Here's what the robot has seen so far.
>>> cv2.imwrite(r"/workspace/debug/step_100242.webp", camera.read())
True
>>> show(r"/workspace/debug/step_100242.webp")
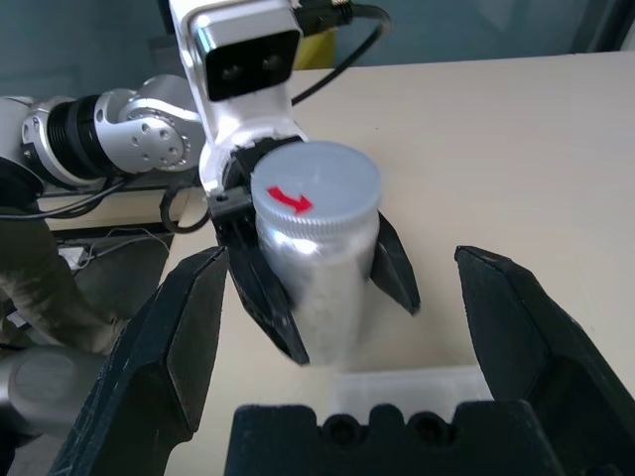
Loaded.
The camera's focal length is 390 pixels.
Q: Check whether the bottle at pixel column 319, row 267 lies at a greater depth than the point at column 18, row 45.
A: no
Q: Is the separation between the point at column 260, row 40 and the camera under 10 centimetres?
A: no
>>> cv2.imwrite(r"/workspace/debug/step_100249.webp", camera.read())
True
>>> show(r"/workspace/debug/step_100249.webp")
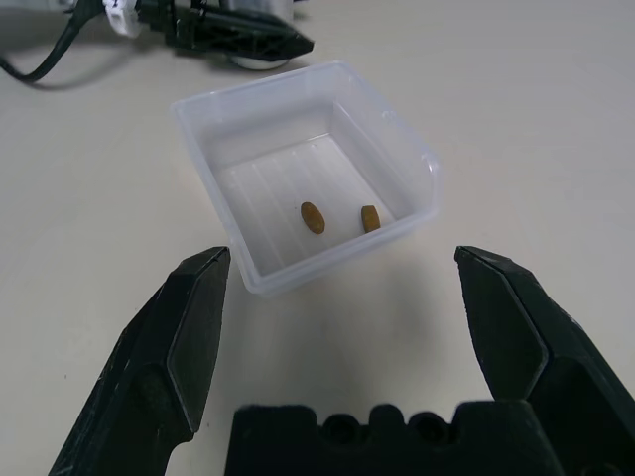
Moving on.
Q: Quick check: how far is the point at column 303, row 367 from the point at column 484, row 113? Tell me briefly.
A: roughly 22.3 centimetres
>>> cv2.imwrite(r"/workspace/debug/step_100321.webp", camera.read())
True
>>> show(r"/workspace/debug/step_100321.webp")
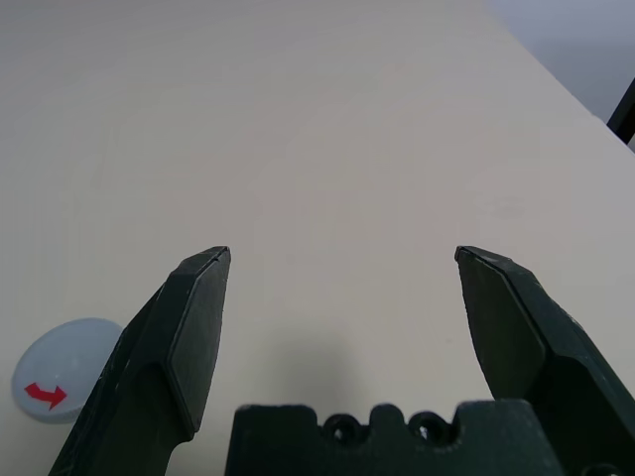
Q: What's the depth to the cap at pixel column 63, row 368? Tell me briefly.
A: The cap at pixel column 63, row 368 sits about 17.9 centimetres away.
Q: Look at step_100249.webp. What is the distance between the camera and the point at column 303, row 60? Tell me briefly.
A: The point at column 303, row 60 sits about 31.9 centimetres away.
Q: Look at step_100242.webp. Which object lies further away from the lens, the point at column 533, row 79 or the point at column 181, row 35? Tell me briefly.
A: The farther one is the point at column 533, row 79.
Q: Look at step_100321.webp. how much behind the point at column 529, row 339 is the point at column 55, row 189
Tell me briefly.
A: 20.4 centimetres farther.
